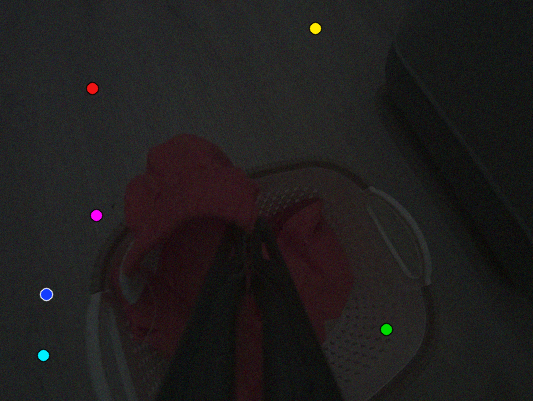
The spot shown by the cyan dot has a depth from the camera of 30.9 cm.
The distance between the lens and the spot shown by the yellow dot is 67.3 cm.
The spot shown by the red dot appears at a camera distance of 45.6 cm.
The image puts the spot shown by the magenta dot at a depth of 38.2 cm.
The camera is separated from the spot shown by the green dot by 31.0 cm.
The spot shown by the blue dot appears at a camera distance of 33.2 cm.
